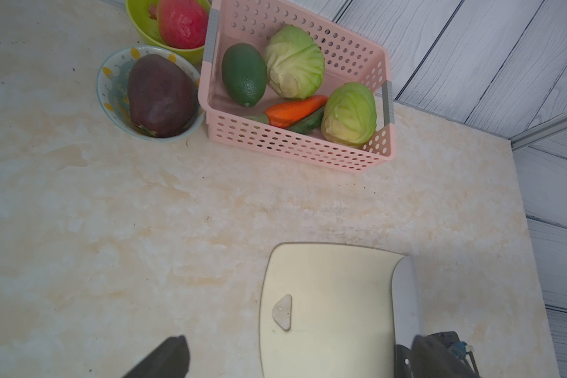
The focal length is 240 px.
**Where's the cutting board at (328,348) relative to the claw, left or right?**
right

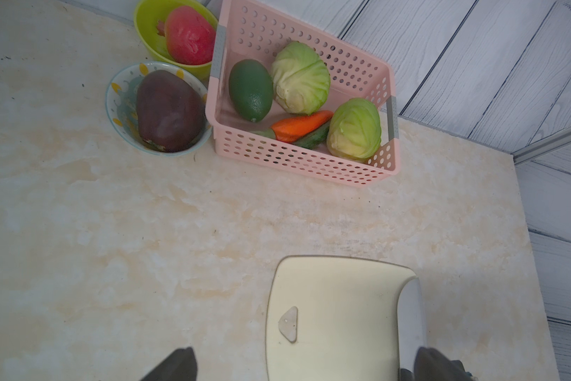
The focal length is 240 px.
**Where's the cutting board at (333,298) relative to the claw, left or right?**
right

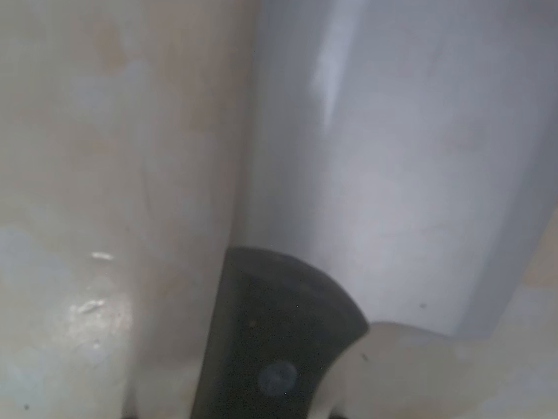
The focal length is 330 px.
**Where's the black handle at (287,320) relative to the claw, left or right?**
right

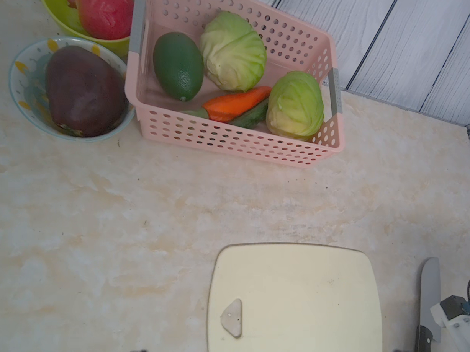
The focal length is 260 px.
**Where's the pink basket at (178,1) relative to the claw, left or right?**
left

